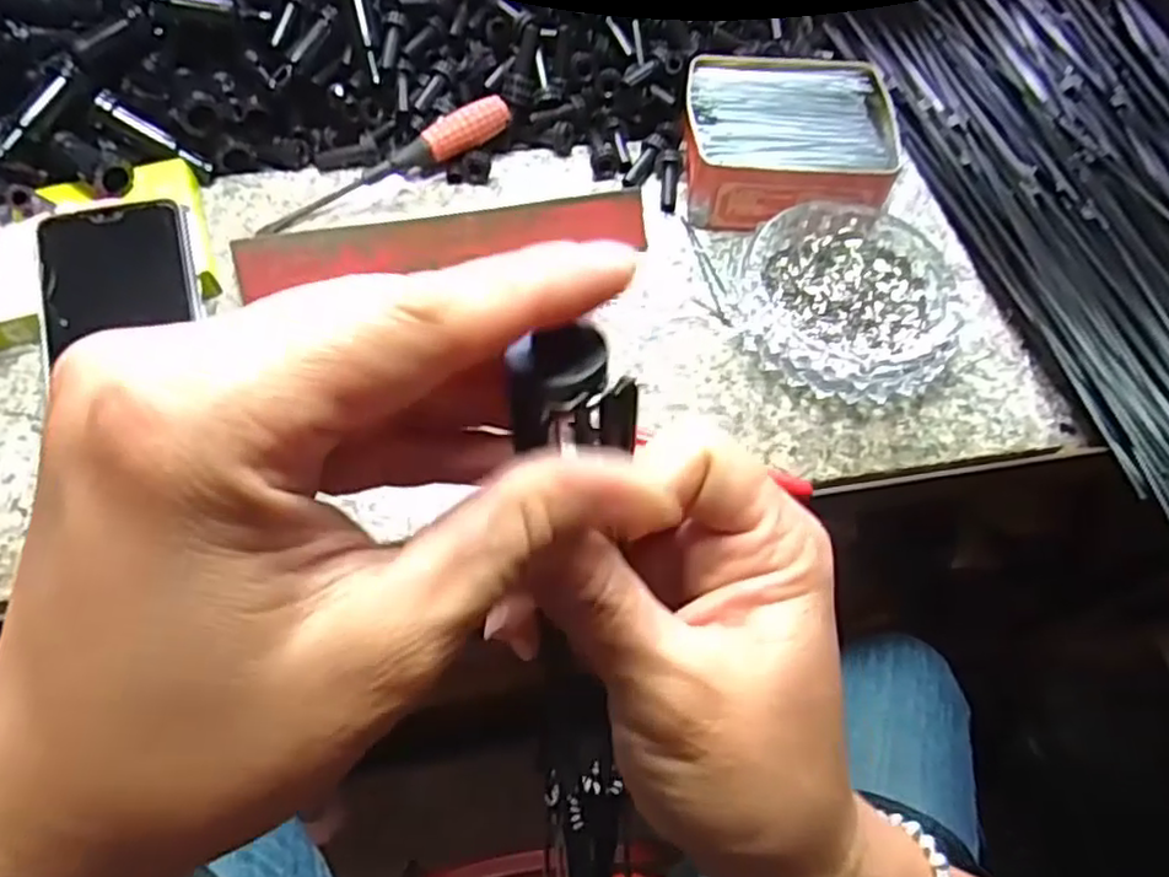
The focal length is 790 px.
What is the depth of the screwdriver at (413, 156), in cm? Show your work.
Edge pixels: (256, 234), (509, 108)
Real size parallel to the image plane ≈ 17.2 cm
Apparent size = √((509 − 256)² + (234 − 108)²) = 283 px
Depth = focal length × real size / apparent size = 790 × 17.2 / 283 = 48.0 cm
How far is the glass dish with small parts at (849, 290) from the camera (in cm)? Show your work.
Edge pixels: (737, 302), (961, 302)
Real size parallel to the image plane ≈ 12.4 cm
Apparent size = 961 − 737 = 224 px
Depth = focal length × real size / apparent size = 790 × 12.4 / 224 = 43.7 cm
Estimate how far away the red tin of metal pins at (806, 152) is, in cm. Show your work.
Edge pixels: (685, 144), (901, 145)
Real size parallel to the image plane ≈ 13.2 cm
Apparent size = √((901 − 685)² + (145 − 144)²) = 216 px
Depth = focal length × real size / apparent size = 790 × 13.2 / 216 = 48.3 cm
